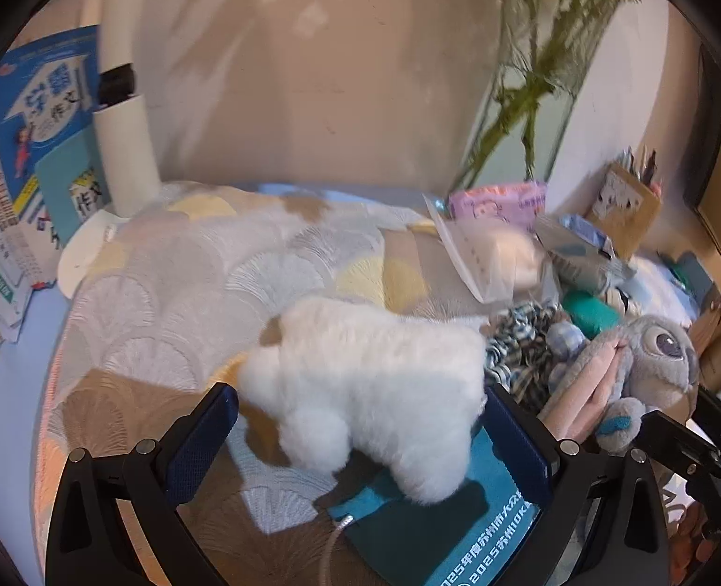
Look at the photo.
1. How distant is the teal drawstring bag at pixel <434, 541> from the white fluffy toy at pixel <369, 387>?
A) 6.6 cm B) 3.2 cm C) 0.7 cm D) 1.5 cm
A)
2. Need the farther of the surface at <232, 276> and the white fluffy toy at pixel <369, 387> from the camera.
A) the white fluffy toy at pixel <369, 387> B) the surface at <232, 276>
B)
3. What distance separates the teal drawstring bag at pixel <434, 541> from the camera?
A) 3.5 cm B) 15.2 cm C) 7.3 cm
C)
4. How far is the surface at <243, 517> from where the picture was taken?
A) 8.0 cm B) 16.8 cm C) 11.6 cm D) 5.5 cm
A)
5. Distance from camera to the surface at <371, 420>: does it exceed 10 cm?
A) No B) Yes
A)
6. Work out how far the surface at <216, 352> is from the camera's viewpoint.
A) 6.5 cm B) 12.6 cm C) 24.7 cm D) 3.3 cm
B)
7. Please tell me the depth of the surface at <330, 401> as seen from the camera.
A) 2.1 cm B) 4.3 cm C) 8.8 cm
C)
8. What is the distance between the camera and the surface at <444, 266>?
A) 19.6 cm B) 35.4 cm
A)
